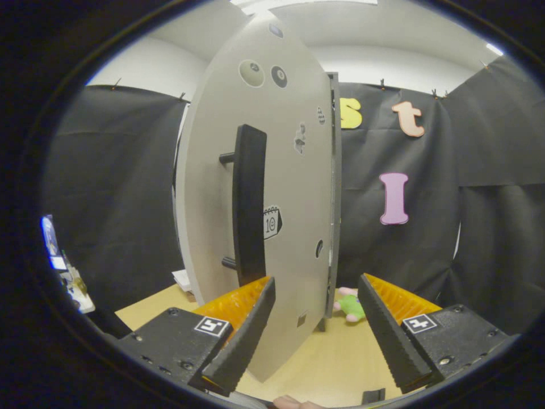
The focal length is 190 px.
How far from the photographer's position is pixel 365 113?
2.789 feet

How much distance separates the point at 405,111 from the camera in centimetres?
76.2

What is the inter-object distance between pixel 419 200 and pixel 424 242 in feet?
0.912

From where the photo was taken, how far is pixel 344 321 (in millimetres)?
527

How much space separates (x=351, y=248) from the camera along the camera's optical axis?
899 mm

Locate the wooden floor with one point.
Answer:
(333, 358)

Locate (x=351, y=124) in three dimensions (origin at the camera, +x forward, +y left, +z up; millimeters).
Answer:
(878, -414, 523)

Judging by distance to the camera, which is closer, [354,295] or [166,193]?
[354,295]

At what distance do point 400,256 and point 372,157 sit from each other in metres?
0.649

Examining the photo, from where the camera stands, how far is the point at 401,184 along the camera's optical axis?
31.55 inches

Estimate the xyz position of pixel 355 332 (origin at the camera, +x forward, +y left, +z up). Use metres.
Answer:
(0.453, -0.258, -0.514)

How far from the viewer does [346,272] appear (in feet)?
2.988

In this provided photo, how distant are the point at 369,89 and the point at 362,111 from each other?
0.728 ft

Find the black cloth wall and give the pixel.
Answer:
[486, 227]

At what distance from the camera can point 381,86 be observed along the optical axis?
0.800 m

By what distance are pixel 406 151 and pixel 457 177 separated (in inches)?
15.08

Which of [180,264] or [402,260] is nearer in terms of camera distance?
[402,260]

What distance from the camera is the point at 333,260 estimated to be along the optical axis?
45.0 cm

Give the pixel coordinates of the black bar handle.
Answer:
(248, 204)

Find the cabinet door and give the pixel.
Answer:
(282, 187)

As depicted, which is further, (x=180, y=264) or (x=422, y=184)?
(x=180, y=264)
